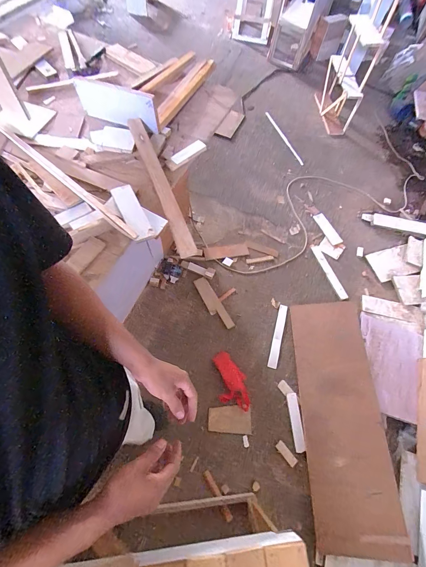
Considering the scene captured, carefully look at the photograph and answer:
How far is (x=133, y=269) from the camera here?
1477 mm

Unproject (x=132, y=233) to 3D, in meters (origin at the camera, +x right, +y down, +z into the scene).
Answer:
(-0.213, -0.133, 0.743)

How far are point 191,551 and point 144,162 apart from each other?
3.500 ft

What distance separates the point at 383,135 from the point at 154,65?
6.818 feet

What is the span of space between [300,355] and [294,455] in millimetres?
441

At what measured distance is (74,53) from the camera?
1.118 meters

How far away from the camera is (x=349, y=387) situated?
4.280ft

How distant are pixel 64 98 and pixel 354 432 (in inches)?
68.56

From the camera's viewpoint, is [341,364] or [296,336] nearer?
[341,364]

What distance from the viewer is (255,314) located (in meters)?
1.549

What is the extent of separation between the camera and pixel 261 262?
1.681m

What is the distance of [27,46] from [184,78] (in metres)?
0.677

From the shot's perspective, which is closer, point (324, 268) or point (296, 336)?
point (296, 336)

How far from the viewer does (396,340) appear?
1.406 meters

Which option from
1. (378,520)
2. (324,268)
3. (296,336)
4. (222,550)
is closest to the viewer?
(222,550)

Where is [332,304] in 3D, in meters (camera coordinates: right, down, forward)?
(0.650, 0.115, 1.523)

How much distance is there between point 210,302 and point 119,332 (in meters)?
1.054

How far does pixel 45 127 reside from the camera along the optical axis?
96.7 centimetres

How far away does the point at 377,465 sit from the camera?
1126 millimetres

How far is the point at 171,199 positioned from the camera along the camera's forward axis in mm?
852

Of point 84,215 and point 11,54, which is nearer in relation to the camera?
point 84,215

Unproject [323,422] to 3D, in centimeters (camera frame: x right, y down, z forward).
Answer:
(49.9, 62.8, 126.9)

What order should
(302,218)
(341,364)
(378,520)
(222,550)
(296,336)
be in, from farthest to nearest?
(302,218) → (296,336) → (341,364) → (378,520) → (222,550)
